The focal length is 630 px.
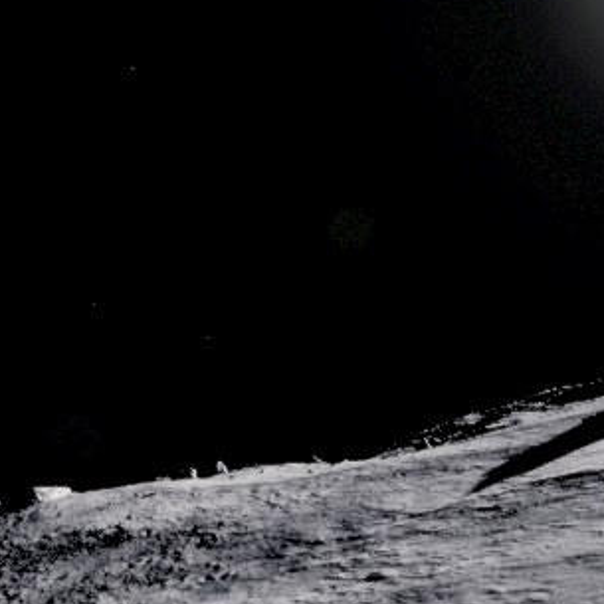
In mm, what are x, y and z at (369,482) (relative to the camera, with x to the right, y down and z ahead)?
(4572, 13705, 46620)

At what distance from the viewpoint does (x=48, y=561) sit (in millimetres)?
43355

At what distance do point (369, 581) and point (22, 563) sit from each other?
35.9 m

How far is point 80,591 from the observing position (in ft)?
106

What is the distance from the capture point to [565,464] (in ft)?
114

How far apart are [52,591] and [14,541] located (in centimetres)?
2397

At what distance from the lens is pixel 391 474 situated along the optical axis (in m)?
48.3

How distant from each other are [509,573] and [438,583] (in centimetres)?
206

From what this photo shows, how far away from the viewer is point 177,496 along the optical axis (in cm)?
6267

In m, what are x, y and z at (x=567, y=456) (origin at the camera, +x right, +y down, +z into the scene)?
(14.82, 9.29, 37.89)

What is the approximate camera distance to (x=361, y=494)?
4237 cm

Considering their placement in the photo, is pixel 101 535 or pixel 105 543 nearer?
pixel 105 543

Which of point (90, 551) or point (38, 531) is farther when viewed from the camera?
point (38, 531)

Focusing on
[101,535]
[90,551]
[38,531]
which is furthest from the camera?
[38,531]

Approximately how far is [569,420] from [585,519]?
40.2 meters

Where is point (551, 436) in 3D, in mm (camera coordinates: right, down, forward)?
(18430, 10800, 50103)

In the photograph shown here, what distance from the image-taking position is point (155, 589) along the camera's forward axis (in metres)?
29.5

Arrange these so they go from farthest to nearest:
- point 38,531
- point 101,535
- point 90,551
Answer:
point 38,531 > point 101,535 > point 90,551

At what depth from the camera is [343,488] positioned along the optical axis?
46.3 metres

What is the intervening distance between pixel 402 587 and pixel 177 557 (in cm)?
2136

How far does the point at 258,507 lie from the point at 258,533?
8279mm

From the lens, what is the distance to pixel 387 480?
46051 mm
